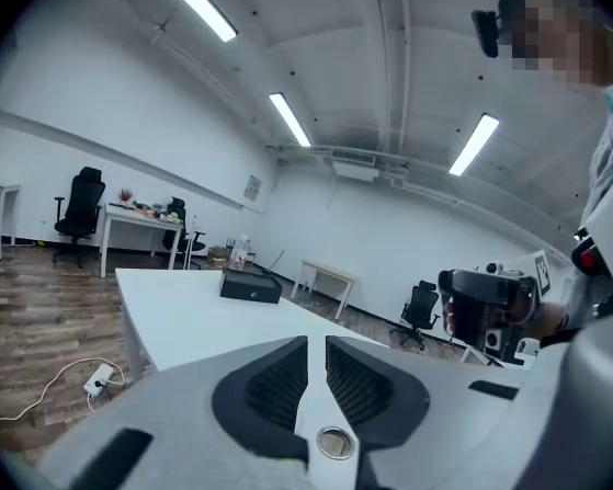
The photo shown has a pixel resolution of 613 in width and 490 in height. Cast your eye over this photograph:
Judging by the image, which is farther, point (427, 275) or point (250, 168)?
point (250, 168)

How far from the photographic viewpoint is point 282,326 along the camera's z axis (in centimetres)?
48.9

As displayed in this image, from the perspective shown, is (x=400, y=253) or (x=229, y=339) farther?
(x=400, y=253)

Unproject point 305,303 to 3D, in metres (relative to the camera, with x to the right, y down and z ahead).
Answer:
(-0.025, 1.018, 2.784)

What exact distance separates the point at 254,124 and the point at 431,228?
3942mm

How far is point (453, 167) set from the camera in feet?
5.582

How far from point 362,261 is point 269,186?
9.878 feet

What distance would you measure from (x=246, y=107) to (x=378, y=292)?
13.874 feet

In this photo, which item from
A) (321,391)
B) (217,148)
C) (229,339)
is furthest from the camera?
(217,148)

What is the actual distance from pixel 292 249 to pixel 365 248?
5.434 feet

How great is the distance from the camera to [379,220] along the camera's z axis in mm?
3212

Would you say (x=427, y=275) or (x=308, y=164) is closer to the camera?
(x=427, y=275)

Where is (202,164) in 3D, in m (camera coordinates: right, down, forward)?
(-1.826, -1.419, 2.523)

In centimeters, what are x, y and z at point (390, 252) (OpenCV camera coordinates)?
(167.2, 13.9, 304.4)

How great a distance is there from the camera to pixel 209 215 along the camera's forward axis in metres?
3.097

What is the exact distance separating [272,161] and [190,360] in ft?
14.770

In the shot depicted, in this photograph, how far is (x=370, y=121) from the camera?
232.5cm

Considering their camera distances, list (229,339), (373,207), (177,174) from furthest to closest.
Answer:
(373,207) > (177,174) > (229,339)

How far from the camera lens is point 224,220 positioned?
3429 mm

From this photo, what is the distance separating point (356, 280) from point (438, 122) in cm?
311.7

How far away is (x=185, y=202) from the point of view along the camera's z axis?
101.62 inches

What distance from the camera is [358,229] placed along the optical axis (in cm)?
335.9

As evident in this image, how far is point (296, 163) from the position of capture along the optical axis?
4.160 meters
